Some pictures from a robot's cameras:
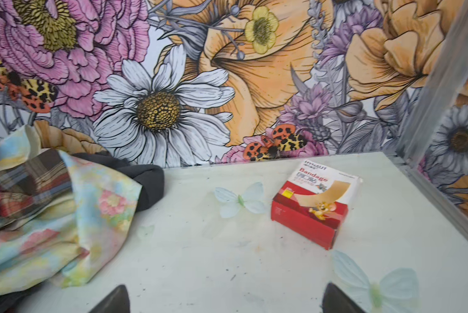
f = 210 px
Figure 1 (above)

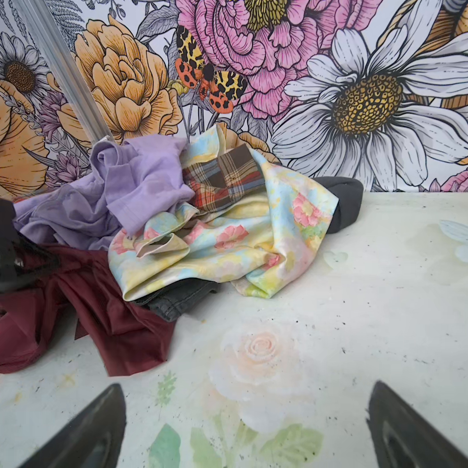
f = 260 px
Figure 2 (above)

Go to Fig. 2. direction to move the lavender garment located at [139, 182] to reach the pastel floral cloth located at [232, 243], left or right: right
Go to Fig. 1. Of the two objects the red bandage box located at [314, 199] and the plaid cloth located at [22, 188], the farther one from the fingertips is the plaid cloth.
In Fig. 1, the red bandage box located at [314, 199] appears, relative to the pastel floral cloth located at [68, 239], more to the right.
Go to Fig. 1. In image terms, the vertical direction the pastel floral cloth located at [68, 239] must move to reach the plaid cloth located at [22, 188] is up.
